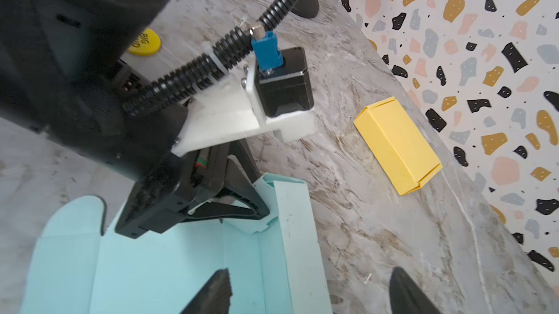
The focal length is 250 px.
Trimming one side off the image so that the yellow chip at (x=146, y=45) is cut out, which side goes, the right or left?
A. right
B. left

B

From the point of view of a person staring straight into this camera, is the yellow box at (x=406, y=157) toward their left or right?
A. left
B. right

A

